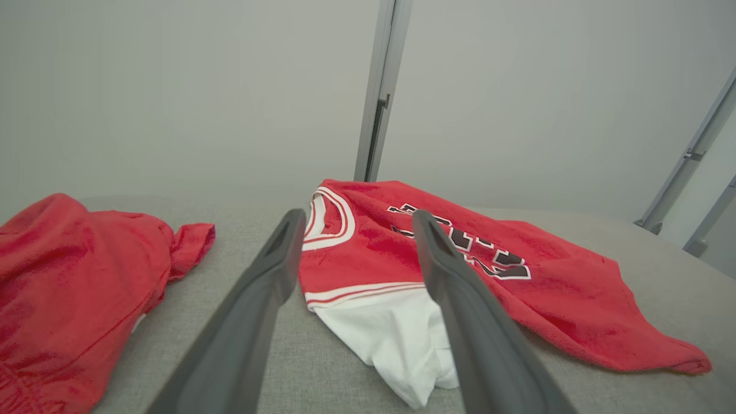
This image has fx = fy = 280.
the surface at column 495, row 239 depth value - 0.35 meters.
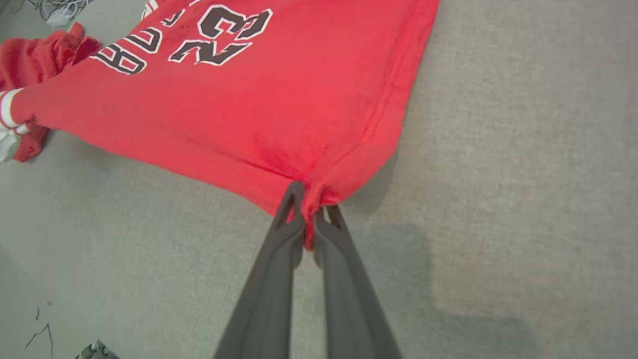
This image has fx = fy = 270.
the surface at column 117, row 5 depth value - 0.42 meters.
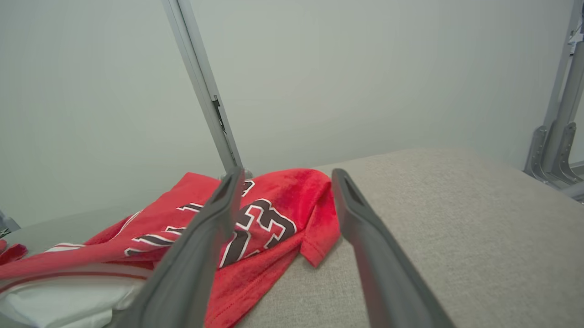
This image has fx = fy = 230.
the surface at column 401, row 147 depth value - 0.72 meters.
